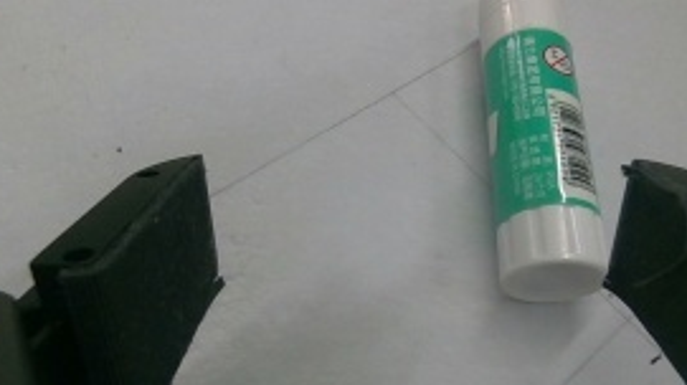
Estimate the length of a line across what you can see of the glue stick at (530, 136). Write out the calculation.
Physical size ≈ 2.3 cm
Opposite edges: (490, 142), (583, 130)
Size in pixels = √((583 - 490)² + (142 - 130)²) = 94 px
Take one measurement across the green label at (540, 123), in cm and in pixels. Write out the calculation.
Physical size ≈ 2.3 cm
Opposite edges: (489, 130), (582, 118)
Size in pixels = √((582 - 489)² + (130 - 118)²) = 94 px
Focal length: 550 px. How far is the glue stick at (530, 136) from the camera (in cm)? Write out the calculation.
Distance = focal length · physical size / size in pixels = 550 · 2.3 / 94 = 13.5 cm
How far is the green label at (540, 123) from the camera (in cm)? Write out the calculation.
Distance = focal length · physical size / size in pixels = 550 · 2.3 / 94 = 13.5 cm
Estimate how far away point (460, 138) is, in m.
0.162
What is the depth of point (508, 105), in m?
0.143
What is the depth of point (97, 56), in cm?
16.3
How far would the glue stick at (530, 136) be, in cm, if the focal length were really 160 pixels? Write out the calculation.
Distance = focal length · physical size / size in pixels = 160 · 2.3 / 94 = 3.9 cm
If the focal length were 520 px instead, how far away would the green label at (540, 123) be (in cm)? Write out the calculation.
Distance = focal length · physical size / size in pixels = 520 · 2.3 / 94 = 12.7 cm
